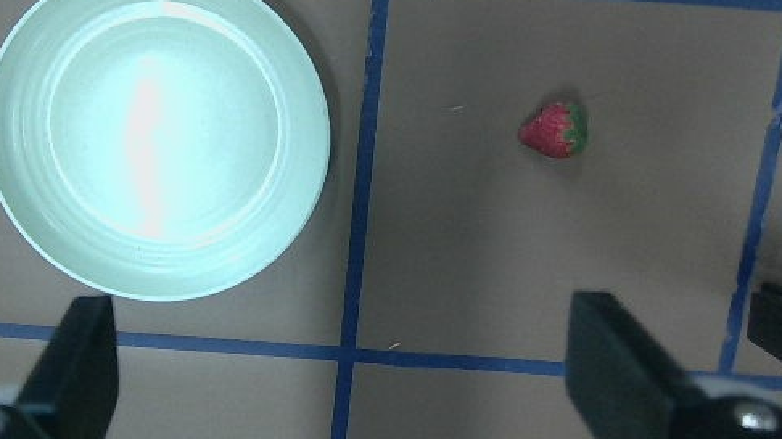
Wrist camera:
Question: How much farther forward along the tool axis is the plate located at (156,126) than the fingertips?
A: 0.51 meters
B: 0.29 meters
Answer: B

Question: Camera view: the plate left or right of the gripper?
A: left
B: right
Answer: A

